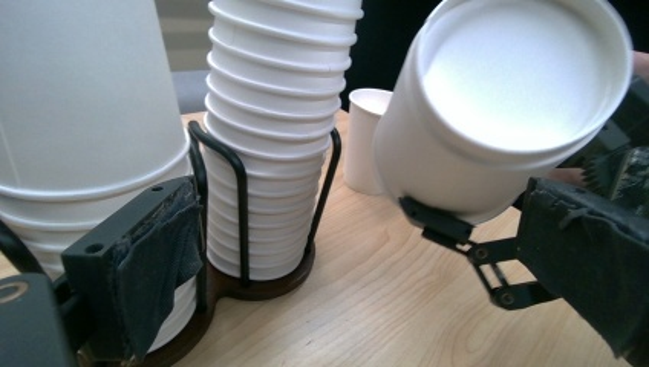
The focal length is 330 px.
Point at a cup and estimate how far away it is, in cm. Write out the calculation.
Position in the image: (358, 144)
Opposite edges: (361, 191), (371, 89)
Size in pixels = sqrt((371 - 361)^2 + (191 - 89)^2) = 102 px
Actual size: about 12.6 cm
Depth = focal length * actual size / size in pixels = 330 * 12.6 / 102 = 40.8 cm
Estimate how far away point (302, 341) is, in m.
0.24
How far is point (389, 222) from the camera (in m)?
0.38
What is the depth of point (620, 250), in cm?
6.4
